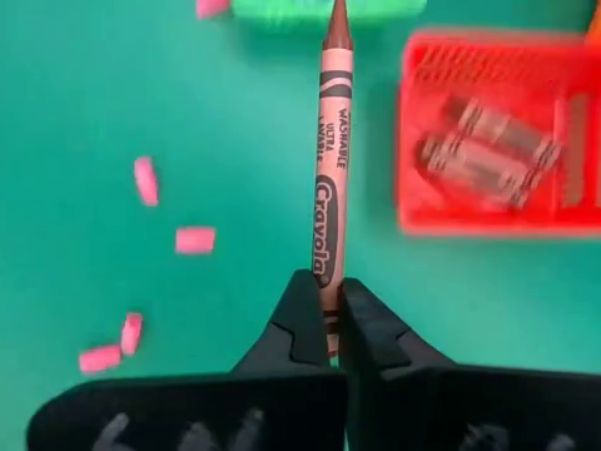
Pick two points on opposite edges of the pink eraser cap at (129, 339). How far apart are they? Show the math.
Real size ≈ 3.1 cm
Edges: (128, 355), (133, 314)
Apparent size = √((133 - 128)² + (355 - 314)²) = 41 px
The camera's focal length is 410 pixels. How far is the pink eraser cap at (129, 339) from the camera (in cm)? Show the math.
Distance from the camera = focal length · real size / apparent size = 410 · 3.1 / 41 = 31.0 cm
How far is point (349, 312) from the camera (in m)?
0.081
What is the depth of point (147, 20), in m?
0.281
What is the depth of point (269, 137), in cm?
29.1
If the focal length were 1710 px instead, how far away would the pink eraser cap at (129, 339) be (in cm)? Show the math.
Distance from the camera = focal length · real size / apparent size = 1710 · 3.1 / 41 = 129.3 cm
